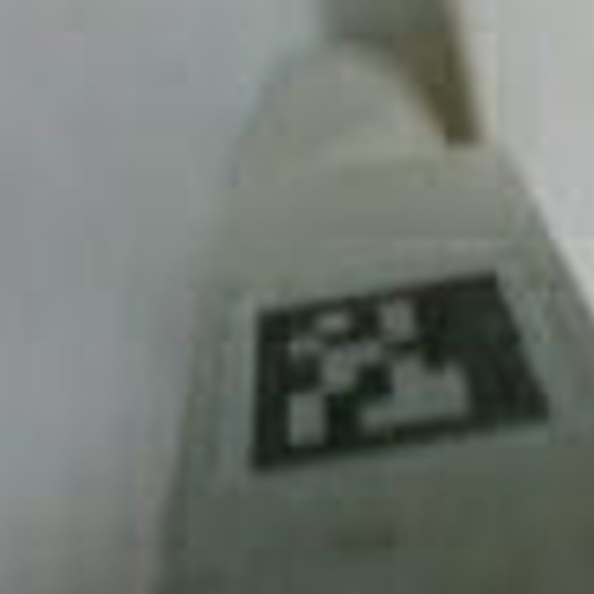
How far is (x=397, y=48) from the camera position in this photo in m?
0.14

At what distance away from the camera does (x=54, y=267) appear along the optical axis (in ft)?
0.47

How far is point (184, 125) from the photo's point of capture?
140 mm

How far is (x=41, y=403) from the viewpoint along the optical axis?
0.15 meters

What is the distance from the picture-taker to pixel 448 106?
13.8 cm

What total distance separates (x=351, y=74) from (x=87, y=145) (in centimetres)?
3.7

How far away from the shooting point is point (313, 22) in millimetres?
137

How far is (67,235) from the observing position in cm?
14.2

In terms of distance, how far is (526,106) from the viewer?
0.372 feet

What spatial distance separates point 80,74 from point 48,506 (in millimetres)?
36

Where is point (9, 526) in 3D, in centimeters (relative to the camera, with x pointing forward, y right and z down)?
(15.0, -4.1, 1.9)

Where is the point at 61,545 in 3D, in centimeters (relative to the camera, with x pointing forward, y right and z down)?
(15.1, -3.4, 2.0)

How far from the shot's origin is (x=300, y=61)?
13.8cm

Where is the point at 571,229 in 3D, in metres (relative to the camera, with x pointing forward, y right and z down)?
(0.117, 0.032, -0.004)
